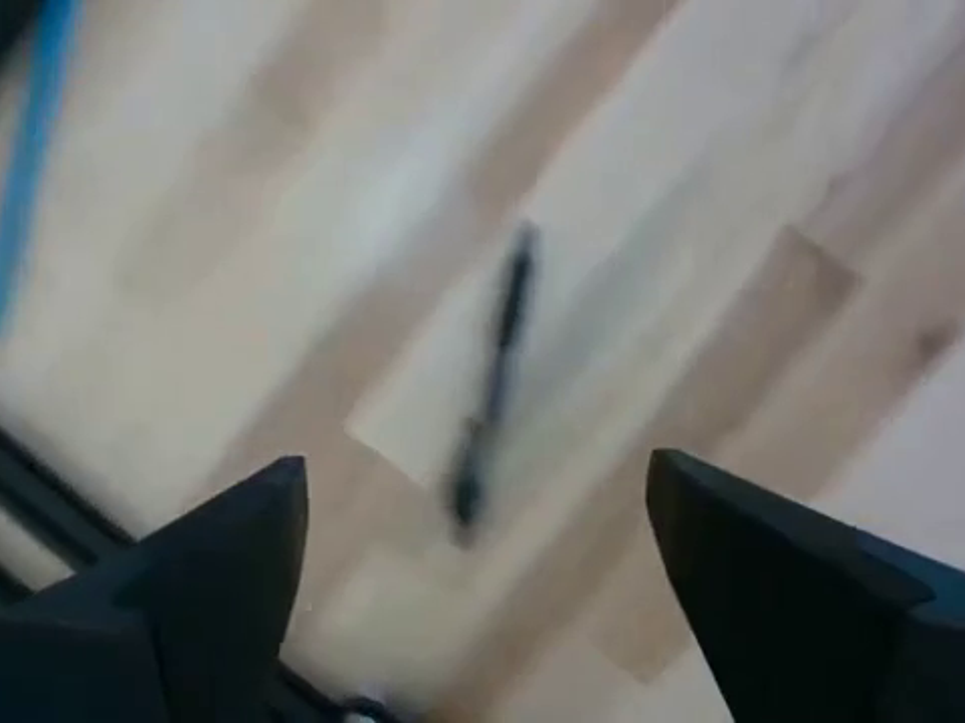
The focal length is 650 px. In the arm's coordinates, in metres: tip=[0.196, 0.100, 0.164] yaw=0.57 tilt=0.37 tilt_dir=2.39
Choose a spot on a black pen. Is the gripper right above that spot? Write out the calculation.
Black pen: at (491, 382)
Going straight down, the gripper lands at: (479, 414)
Gap right in the picture ≈ 0.006 m
Gap up in the picture ≈ 0.014 m
Picture right, in the arm's axes = (cos(yaw), sin(yaw)) = (cos(0.57), sin(0.57)) = (0.842, 0.540)
Picture up, in the arm's axes = (-sin(yaw), cos(yaw)) = (-0.540, 0.842)
Move = gap right × picture right + gap up × picture up = 0.006 × (0.842, 0.540) + 0.014 × (-0.540, 0.842) = (-0.003, 0.015) m
Target = tip + move = (0.196, 0.100) + (-0.003, 0.015) = (0.193, 0.115) m
Length of the move = √((-0.003)² + 0.015²) = 0.015 m
Lined up (within 0.02 m)? 0.015 < 0.02, so yes
